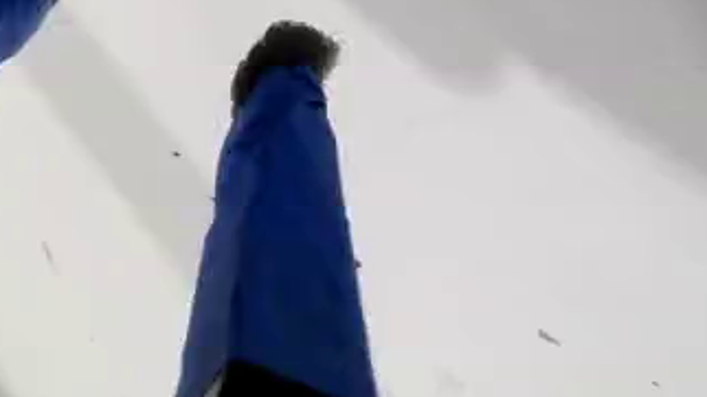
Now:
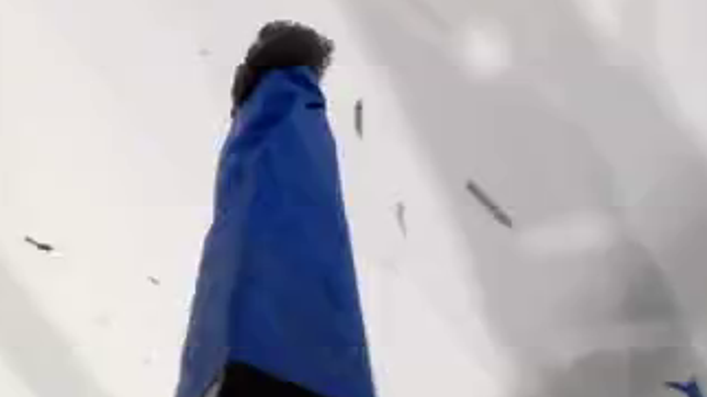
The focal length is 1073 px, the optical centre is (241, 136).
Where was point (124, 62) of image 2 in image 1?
[456, 137]
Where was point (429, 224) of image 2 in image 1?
out of view
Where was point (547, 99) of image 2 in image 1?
out of view
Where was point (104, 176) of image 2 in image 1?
[415, 300]
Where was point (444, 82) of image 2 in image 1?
out of view
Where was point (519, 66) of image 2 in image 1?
out of view
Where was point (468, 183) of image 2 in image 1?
out of view
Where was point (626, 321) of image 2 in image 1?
out of view
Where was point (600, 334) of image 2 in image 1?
out of view
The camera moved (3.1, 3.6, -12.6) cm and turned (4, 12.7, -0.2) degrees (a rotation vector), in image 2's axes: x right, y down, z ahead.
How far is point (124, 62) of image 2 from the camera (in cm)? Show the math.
Same point in image 1: (456, 137)
Lens distortion: small
Without the rotation = (456, 137) rotated by (-4, -12.7, 0.2) degrees = (215, 212)
Disparity in y = 212 − 62 = 150 px
Pixels from centre = 212 − 136 = 76 px
Depth = (focal length × move down − pixels from centre × move ahead) ÷ disparity = (1073 × 3.6 − 76 × (-12.6)) ÷ 150 = (3862.8 − (-957.6)) ÷ 150 = 4820.4 ÷ 150 = 32.1 cm
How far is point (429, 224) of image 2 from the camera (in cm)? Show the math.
Same point in image 1: out of view, so can't triangulate
Depth by eye ≈ 30.6 cm
